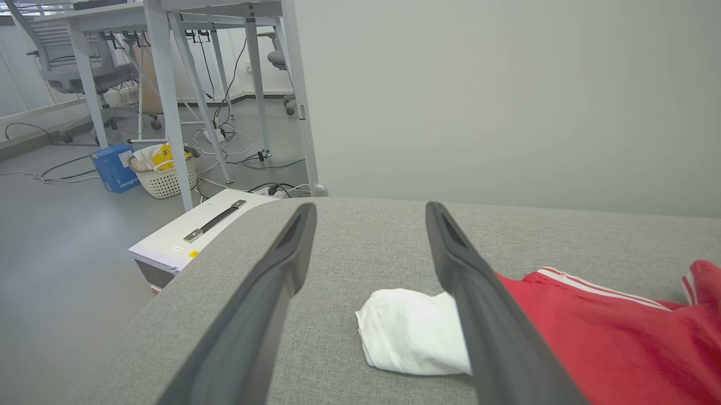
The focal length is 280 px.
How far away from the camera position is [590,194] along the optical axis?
58.6cm

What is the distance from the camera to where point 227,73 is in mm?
2703

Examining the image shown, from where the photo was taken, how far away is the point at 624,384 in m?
0.179

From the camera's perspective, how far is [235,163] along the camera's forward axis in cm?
155.3

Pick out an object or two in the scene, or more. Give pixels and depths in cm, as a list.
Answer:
- blue box [112,166]: 124.1 cm
- woven basket [163,176]: 119.9 cm

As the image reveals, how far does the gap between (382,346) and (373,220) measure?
195 mm

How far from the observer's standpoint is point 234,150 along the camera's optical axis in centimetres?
174.7

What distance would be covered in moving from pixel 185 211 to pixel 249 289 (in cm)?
128.0

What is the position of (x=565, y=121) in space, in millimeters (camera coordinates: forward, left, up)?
(526, -403, 142)

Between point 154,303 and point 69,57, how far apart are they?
2420mm

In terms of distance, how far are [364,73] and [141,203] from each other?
1221 mm

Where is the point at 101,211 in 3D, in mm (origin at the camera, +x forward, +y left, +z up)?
(1182, 1146, -81)

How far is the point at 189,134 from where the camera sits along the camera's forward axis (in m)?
2.076

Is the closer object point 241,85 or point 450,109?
point 450,109

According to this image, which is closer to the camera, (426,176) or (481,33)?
(481,33)

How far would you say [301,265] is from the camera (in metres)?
0.085

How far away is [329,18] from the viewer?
0.535 meters

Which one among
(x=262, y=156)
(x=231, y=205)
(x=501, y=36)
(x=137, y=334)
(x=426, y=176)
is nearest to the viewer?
(x=137, y=334)
